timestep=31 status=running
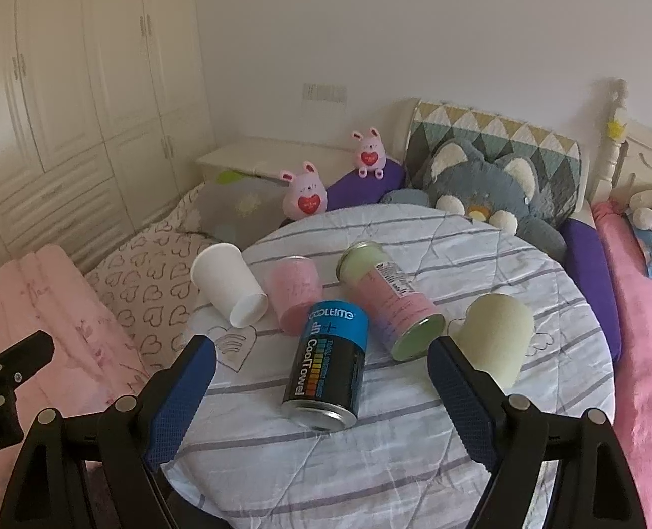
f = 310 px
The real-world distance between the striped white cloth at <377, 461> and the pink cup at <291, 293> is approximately 189 mm.
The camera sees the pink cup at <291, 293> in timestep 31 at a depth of 324 mm.
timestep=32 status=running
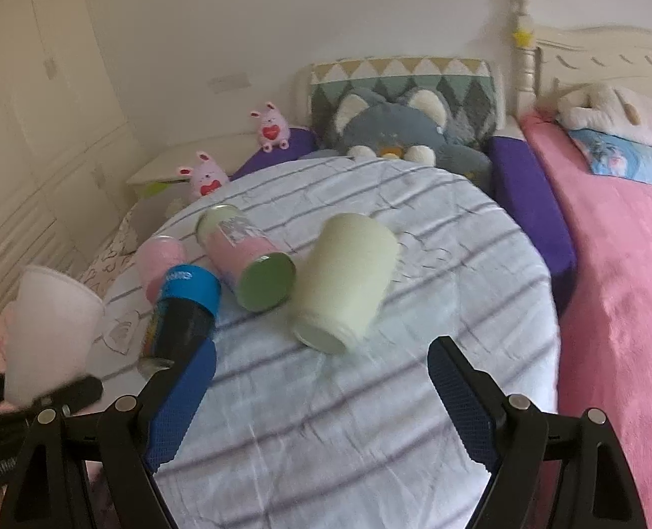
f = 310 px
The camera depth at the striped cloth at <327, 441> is 200 mm.
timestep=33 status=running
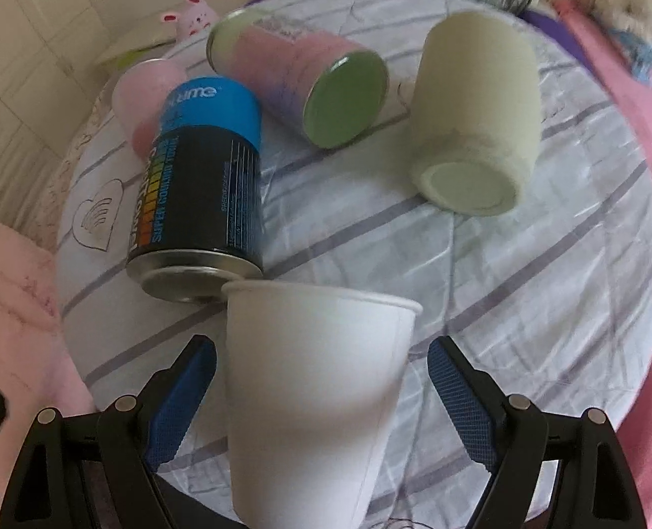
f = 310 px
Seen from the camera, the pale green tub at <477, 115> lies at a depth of 107 mm.
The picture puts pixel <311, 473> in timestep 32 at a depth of 184 mm.
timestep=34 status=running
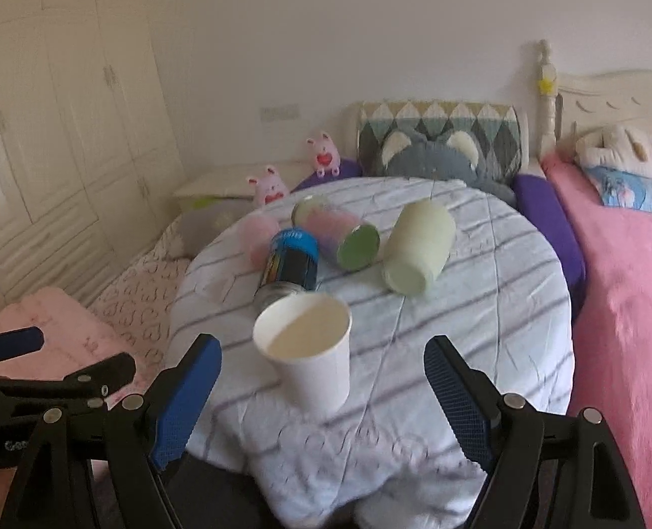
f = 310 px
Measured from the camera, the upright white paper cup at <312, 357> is 195 mm away.
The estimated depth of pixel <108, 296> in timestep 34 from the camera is 1217 mm.
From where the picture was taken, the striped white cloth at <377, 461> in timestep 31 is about 227 mm away.
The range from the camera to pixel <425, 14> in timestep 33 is 243 mm.
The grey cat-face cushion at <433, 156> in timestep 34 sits 982 mm from the camera.
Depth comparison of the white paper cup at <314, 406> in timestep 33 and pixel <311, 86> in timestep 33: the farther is pixel <311, 86> in timestep 33.
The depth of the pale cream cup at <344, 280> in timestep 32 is 234 mm.
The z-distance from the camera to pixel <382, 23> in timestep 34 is 1023 mm.
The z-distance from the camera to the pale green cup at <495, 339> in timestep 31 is 244 mm.
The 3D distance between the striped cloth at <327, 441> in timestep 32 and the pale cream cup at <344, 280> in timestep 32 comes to 122 mm.
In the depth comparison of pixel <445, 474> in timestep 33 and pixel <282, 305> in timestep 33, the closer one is pixel <282, 305> in timestep 33.
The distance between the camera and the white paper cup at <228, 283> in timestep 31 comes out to 337 mm.
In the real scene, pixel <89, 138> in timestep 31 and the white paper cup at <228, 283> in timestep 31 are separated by 1635 mm, point to point.
